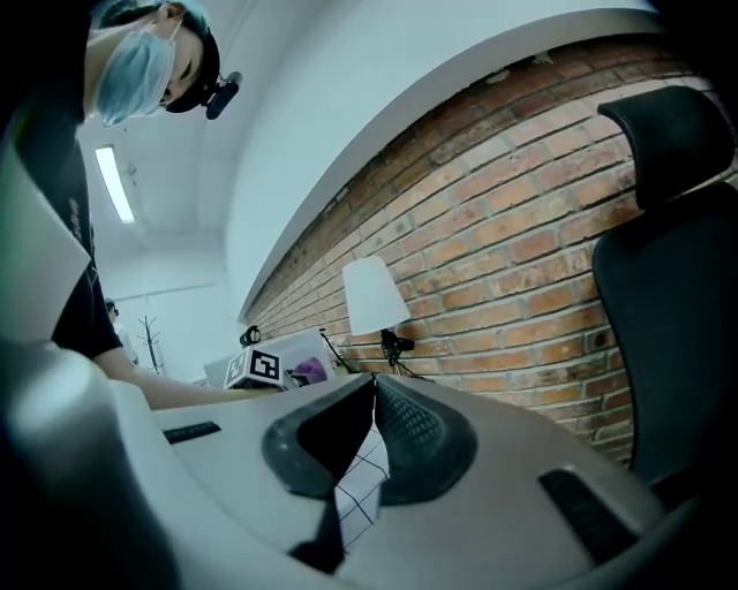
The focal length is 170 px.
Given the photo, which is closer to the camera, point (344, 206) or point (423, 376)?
point (423, 376)

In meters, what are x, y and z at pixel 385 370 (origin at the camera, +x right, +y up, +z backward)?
(0.043, -0.298, -0.601)

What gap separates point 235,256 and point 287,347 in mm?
1808

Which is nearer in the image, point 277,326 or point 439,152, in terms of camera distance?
point 439,152

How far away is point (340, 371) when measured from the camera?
25.43 inches

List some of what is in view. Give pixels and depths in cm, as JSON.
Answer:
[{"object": "microwave", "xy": [288, 360], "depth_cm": 39.5}]

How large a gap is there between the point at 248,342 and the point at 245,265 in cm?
75.3

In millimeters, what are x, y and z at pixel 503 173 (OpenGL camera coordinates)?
(283, 253, -288)

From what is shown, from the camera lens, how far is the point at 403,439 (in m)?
0.07

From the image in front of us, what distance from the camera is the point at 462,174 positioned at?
0.35m

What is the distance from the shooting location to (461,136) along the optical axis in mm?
321

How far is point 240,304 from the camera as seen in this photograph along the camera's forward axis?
1.80 meters

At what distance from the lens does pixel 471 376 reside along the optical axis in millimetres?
402

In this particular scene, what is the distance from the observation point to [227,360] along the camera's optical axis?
0.31 metres

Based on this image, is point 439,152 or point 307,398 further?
point 439,152

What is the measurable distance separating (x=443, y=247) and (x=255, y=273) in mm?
1191

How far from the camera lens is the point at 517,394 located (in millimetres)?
323

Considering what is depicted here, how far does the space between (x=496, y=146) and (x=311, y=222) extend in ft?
2.46
